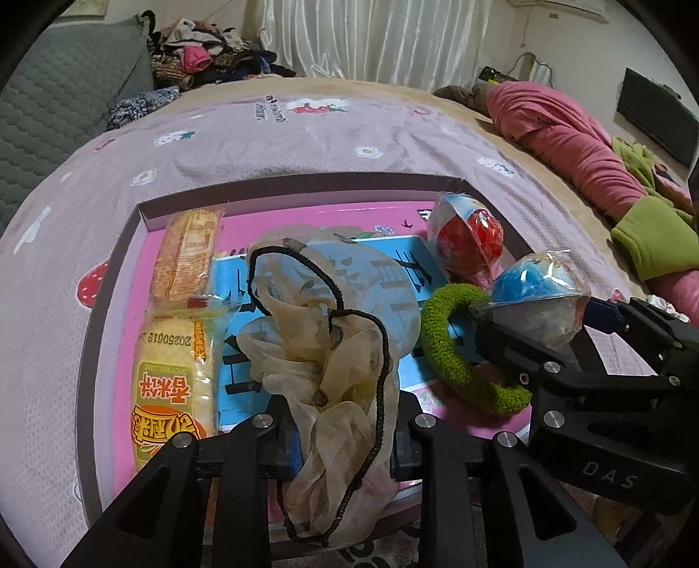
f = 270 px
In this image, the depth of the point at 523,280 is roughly 10.6 centimeters.
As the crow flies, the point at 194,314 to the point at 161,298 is 2.8 centimeters.
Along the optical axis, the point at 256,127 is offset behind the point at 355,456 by 25.9 centimeters.
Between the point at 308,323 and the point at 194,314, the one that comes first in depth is the point at 308,323.
